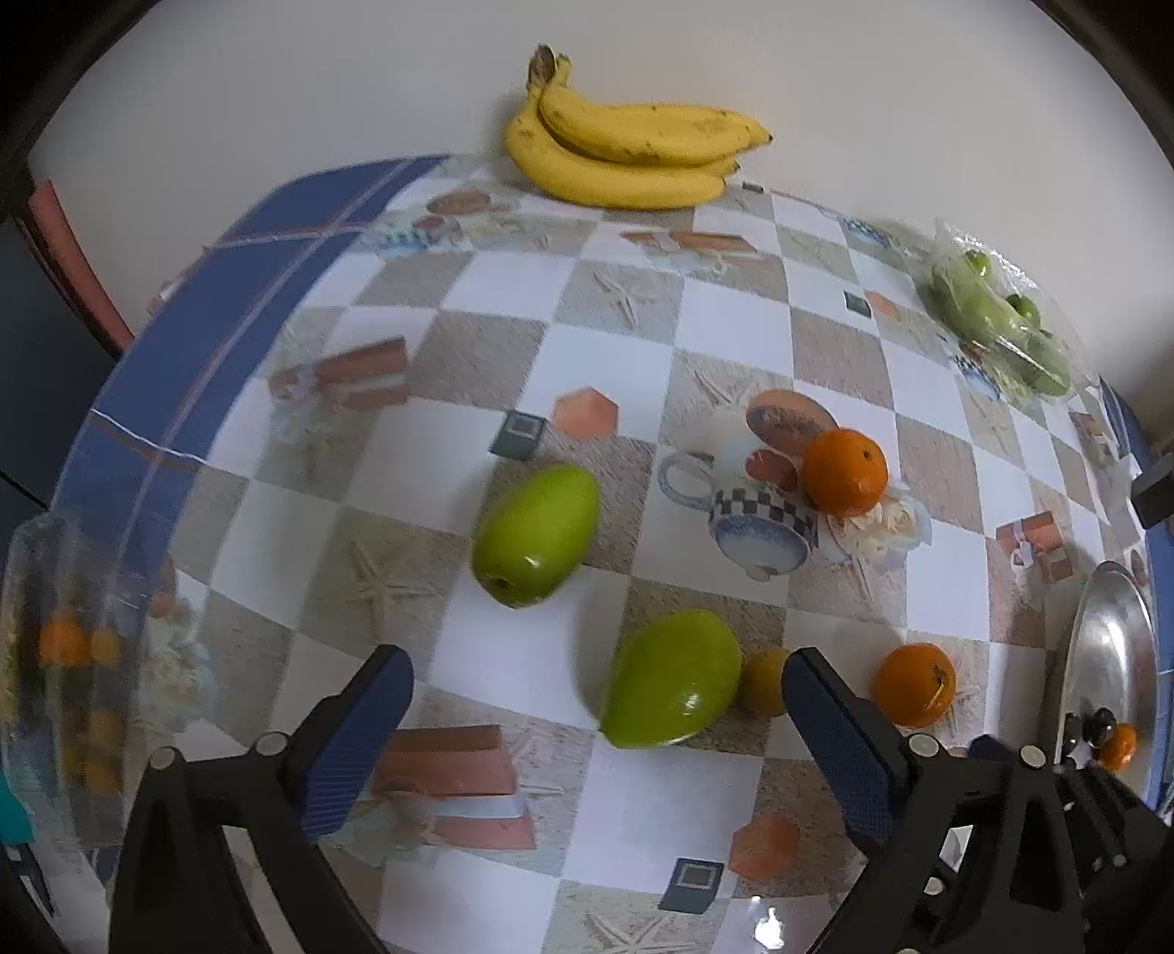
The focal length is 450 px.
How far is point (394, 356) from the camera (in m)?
0.213
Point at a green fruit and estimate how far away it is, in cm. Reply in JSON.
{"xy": [536, 534], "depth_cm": 14.6}
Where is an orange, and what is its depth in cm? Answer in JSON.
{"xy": [845, 472], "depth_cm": 16.2}
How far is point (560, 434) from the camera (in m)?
0.196
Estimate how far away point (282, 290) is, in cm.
24.3
